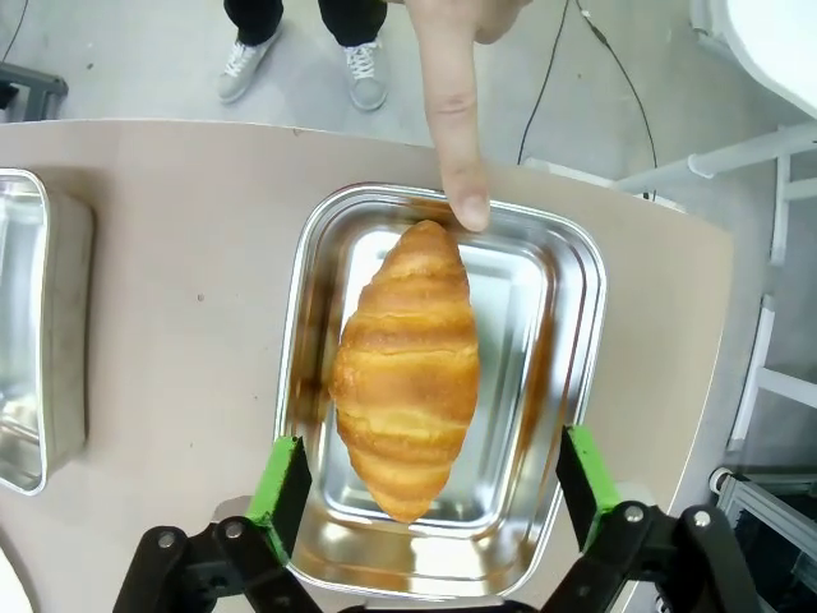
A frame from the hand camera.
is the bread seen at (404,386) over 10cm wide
nope

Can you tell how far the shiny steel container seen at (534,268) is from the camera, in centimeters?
It's 22.7cm away.

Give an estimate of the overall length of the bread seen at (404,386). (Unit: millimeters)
Probably 124mm.

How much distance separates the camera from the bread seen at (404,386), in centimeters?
I'd estimate 18.7cm.

